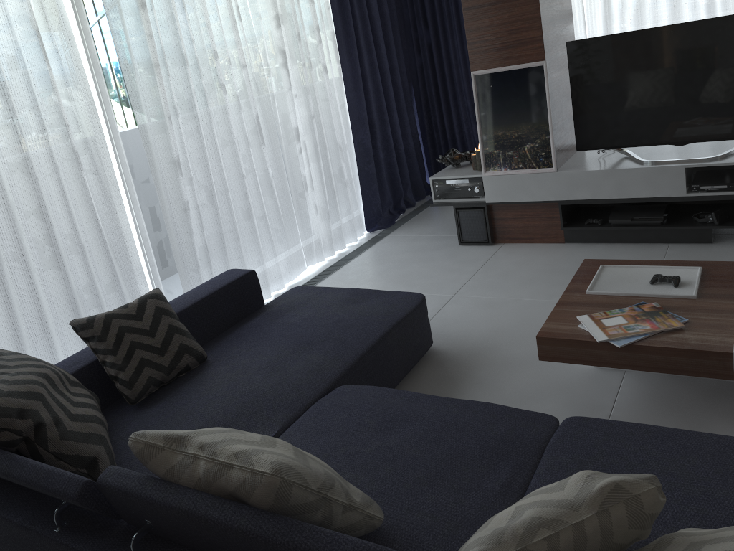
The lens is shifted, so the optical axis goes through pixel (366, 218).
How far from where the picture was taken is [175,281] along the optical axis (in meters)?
3.85

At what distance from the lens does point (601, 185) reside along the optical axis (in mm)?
3937

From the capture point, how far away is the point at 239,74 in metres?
4.03

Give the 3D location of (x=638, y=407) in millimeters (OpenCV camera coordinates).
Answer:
(1021, 710, 2383)

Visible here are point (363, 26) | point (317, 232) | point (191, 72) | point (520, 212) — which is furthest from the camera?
point (363, 26)

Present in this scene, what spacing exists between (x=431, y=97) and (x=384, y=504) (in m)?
4.71

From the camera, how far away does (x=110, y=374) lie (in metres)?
2.42

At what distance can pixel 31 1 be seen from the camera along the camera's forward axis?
2.96 meters

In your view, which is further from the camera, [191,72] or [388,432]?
[191,72]

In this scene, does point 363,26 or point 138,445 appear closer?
point 138,445

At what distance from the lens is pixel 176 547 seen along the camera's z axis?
147 centimetres

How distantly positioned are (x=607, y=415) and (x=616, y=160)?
7.05ft

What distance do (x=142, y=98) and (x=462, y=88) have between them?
317 cm

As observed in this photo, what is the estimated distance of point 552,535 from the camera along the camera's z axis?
43.0 inches

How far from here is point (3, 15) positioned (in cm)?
283

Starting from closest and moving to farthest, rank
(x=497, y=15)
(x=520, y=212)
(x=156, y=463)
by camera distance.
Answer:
(x=156, y=463), (x=497, y=15), (x=520, y=212)

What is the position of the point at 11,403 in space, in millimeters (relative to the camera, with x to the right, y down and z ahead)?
(-1002, 519, 1782)

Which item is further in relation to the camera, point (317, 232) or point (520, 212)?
point (317, 232)

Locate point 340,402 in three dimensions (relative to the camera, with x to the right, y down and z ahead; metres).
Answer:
(-0.09, 0.64, 2.22)

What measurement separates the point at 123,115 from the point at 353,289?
1632 millimetres

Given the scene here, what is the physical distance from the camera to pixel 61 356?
3055 mm

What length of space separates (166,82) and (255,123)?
71 centimetres

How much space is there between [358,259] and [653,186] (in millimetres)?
2061
